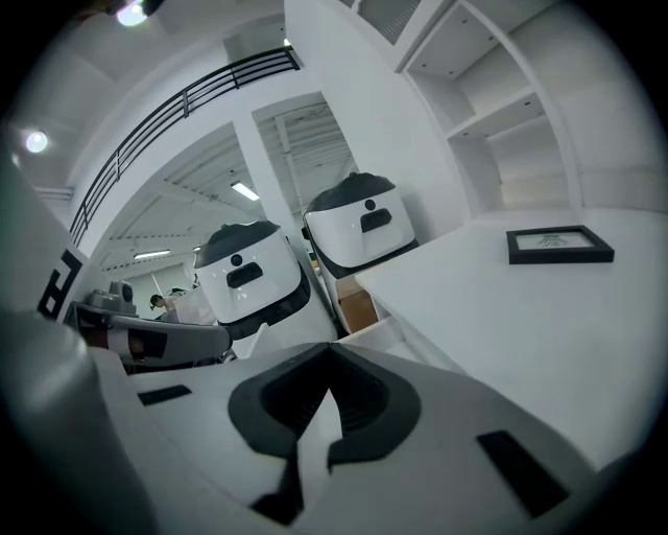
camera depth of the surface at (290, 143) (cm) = 240.4
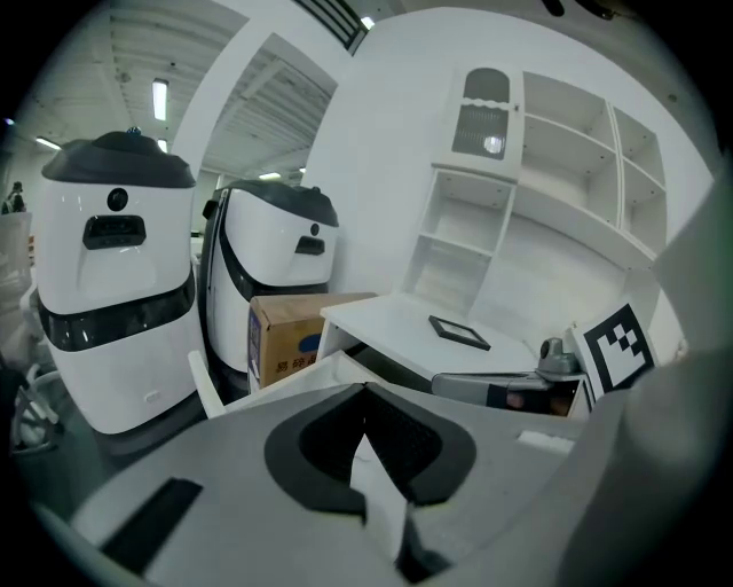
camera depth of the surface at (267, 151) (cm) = 309.3
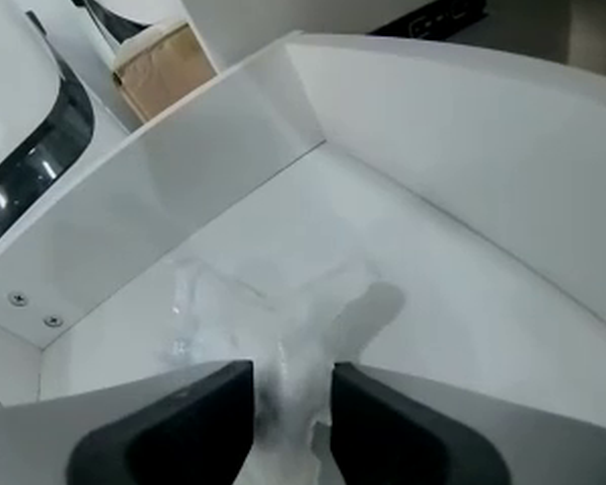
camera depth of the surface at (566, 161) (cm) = 7.1
